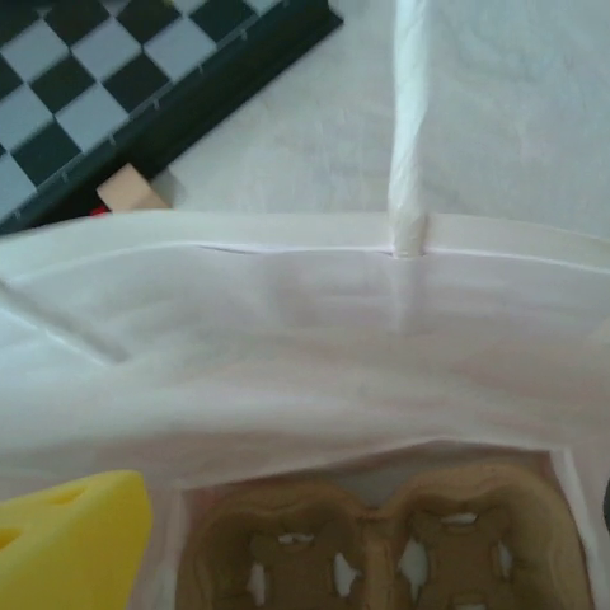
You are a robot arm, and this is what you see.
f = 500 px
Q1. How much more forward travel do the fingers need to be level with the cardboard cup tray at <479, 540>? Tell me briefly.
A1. 12.5cm along the approach axis.

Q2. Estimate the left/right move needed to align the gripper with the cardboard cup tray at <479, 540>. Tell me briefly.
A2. Something like 5.9cm to the right.

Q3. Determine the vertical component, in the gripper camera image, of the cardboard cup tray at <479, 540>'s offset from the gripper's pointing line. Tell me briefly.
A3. Move 16.9cm down.

